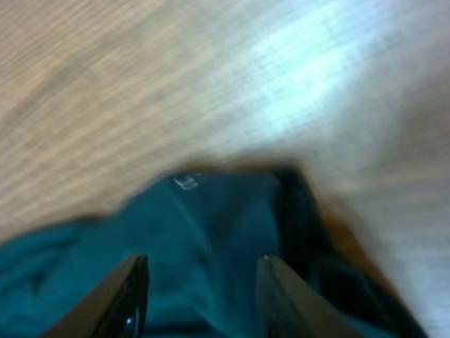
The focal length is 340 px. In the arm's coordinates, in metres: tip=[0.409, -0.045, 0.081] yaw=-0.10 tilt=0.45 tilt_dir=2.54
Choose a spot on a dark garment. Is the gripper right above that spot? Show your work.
Dark garment: pixel (13, 297)
Going straight down, the gripper lands at: (257, 197)
Gap right in the image ~ -0.194 m
Gap up in the image ~ -0.117 m
Image right, in the arm's axes = (cos(yaw), sin(yaw)) = (cos(-0.10), sin(-0.10)) = (0.995, -0.100)
Image up, in the arm's axes = (-sin(yaw), cos(yaw)) = (0.100, 0.995)
Move = gap right * image right + gap up * image up = -0.194 * (0.995, -0.100) + (-0.117) * (0.100, 0.995) = (-0.205, -0.097) m
New position = tip + move = (0.409, -0.045) + (-0.205, -0.097) = (0.204, -0.142) m
Length of the move = sqrt((-0.205)**2 + (-0.097)**2) = 0.227 m
Lined up (within 0.02 m)? 0.227 >= 0.02, so no
